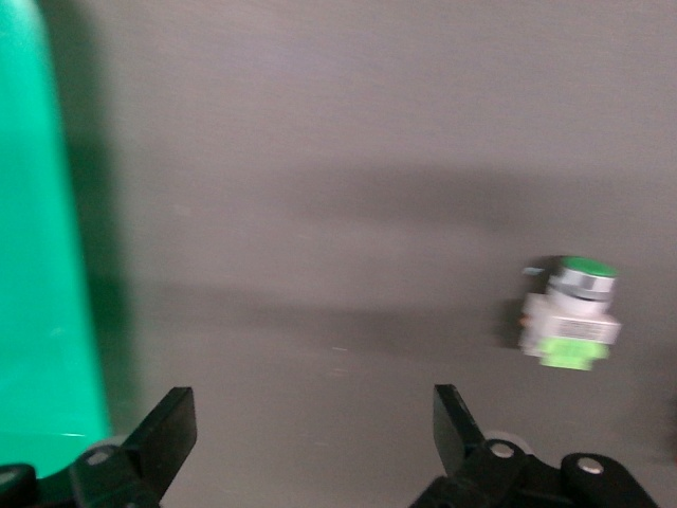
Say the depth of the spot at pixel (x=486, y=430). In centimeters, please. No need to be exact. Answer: 30 cm.
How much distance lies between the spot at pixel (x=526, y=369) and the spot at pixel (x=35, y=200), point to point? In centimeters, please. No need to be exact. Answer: 32 cm.
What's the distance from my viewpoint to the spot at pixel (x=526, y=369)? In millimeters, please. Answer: 275 mm.
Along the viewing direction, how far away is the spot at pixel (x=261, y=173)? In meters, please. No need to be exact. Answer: 0.23 m.
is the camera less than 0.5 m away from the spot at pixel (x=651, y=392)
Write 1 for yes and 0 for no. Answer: 1
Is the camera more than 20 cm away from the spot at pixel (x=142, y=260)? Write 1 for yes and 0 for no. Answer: 1
